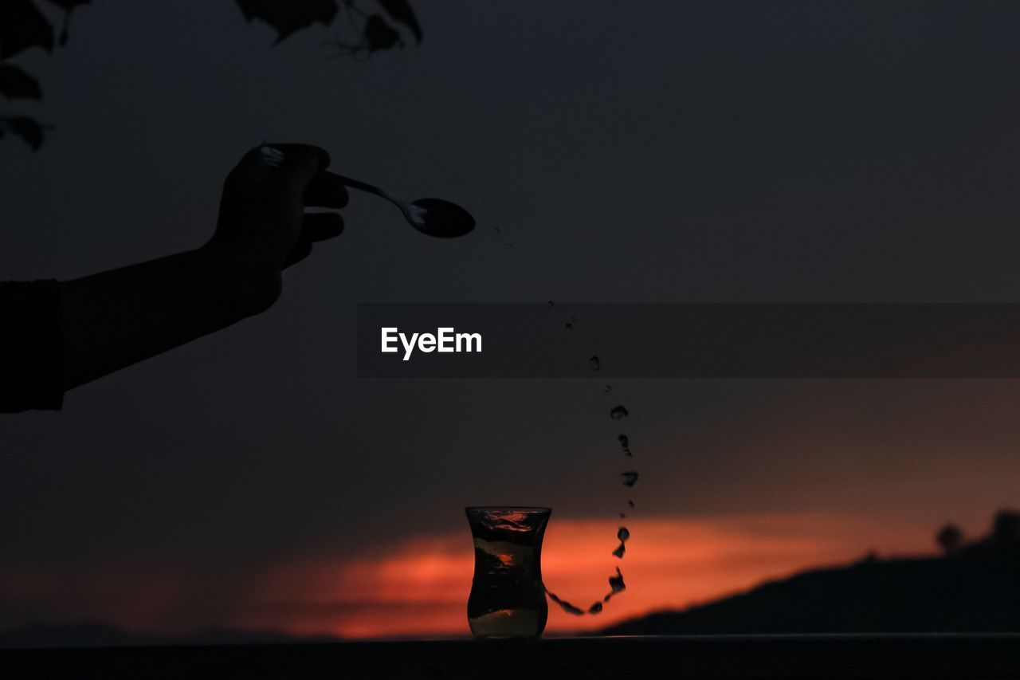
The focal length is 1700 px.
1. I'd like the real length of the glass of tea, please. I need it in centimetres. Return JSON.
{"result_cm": 8.2}
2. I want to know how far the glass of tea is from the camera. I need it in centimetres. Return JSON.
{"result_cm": 107.6}
